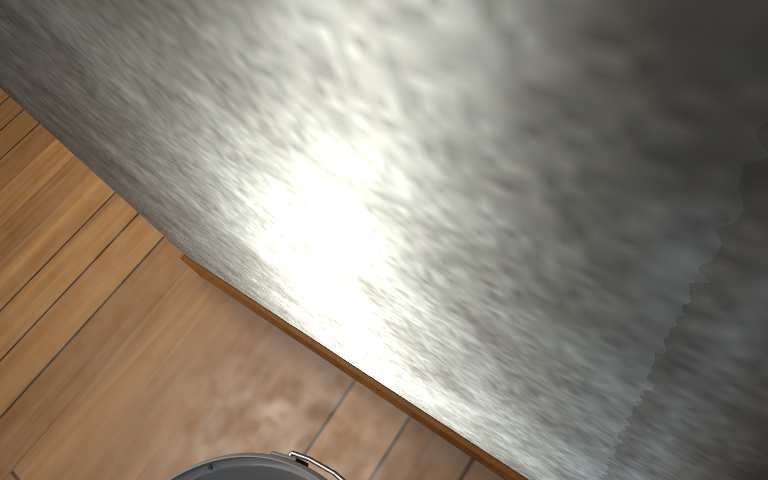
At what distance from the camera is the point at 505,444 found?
1.600ft

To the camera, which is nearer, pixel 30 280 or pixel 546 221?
pixel 546 221

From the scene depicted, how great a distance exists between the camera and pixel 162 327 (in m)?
0.894

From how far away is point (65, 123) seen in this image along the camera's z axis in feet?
1.665

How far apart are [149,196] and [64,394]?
0.500m

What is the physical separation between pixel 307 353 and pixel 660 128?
74.8 centimetres

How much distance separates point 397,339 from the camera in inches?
15.57

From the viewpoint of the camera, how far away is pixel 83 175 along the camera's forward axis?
1151 millimetres

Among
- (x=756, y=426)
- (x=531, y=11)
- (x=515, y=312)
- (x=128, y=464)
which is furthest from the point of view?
(x=128, y=464)

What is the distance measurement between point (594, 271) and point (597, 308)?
0.88 inches

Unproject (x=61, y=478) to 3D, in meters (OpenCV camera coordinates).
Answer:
(-0.470, 0.348, 0.798)

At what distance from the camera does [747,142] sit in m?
0.089

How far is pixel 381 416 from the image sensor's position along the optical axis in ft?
2.390

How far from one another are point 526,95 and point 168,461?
0.813 metres

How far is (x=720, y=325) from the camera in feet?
0.448

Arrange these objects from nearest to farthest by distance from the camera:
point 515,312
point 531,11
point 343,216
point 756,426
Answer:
point 531,11, point 756,426, point 515,312, point 343,216

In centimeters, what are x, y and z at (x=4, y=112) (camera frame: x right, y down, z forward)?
(-94.1, -31.6, 135.8)

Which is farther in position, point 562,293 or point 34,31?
point 34,31

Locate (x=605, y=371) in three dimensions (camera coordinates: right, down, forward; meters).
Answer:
(0.084, 0.050, 0.207)

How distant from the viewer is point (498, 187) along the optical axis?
0.146 meters

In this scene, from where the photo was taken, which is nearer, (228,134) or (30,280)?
(228,134)

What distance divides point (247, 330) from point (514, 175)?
770 mm

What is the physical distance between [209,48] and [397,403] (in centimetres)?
56.7
